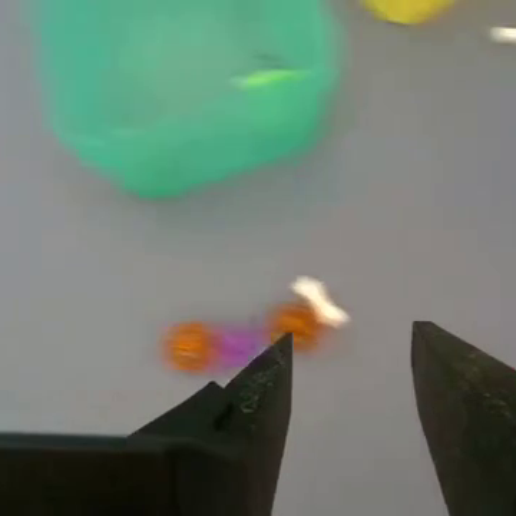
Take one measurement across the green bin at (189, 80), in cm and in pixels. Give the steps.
True size ≈ 12.5 cm
Opposite edges: (46, 98), (328, 98)
Size in the image = 328 - 46 = 282 px
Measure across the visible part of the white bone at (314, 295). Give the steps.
True size ≈ 3.1 cm
Opposite edges: (300, 278), (341, 325)
Size in the image = √((341 - 300)² + (325 - 278)²) = 62 px
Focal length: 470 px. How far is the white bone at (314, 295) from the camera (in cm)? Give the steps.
Distance = focal length · true size / size in the image = 470 · 3.1 / 62 = 23.5 cm
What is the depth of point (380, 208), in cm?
24.2
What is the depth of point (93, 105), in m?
0.260
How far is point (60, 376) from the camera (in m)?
0.219
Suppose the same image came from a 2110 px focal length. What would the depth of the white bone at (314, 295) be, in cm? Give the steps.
Distance = focal length · true size / size in the image = 2110 · 3.1 / 62 = 105.5 cm
